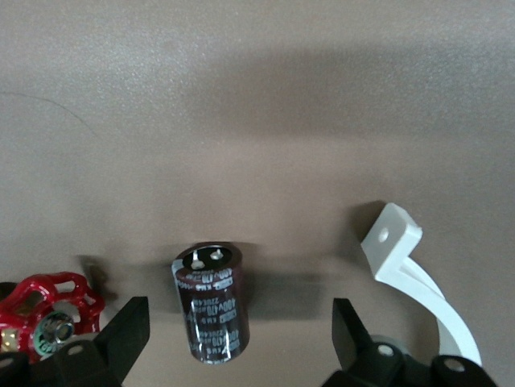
Estimate the dark brown electrolytic capacitor's real width, not how big it looks in the image.
approx. 0.027 metres

Tell me how long the dark brown electrolytic capacitor is, end to end.
approx. 0.054 metres

What depth would a depth sensor at the camera report for the dark brown electrolytic capacitor?
approx. 0.126 metres

Where along the depth axis is the red valve handwheel, counting from the camera?
approx. 0.131 metres

